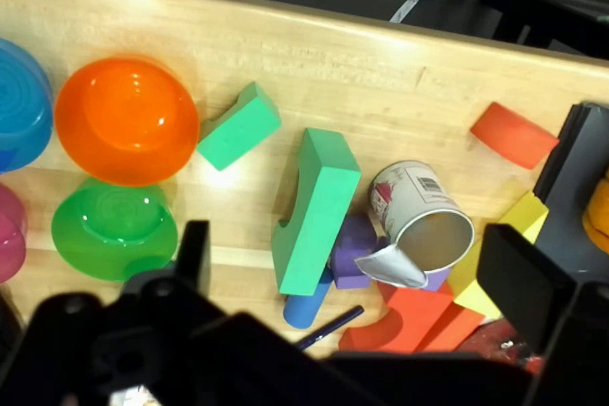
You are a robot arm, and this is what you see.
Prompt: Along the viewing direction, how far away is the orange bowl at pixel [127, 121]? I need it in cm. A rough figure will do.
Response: The camera is 43 cm from the orange bowl at pixel [127, 121].

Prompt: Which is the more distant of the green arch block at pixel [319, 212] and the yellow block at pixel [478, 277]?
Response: The green arch block sits farther back.

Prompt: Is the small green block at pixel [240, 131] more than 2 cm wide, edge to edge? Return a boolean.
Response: True

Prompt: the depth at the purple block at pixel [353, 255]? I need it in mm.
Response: It's roughly 482 mm from the lens.

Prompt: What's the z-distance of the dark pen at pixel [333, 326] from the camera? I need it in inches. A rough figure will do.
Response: Its depth is about 24 in.

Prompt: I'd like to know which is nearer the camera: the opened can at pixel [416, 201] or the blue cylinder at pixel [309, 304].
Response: The opened can sits closer.

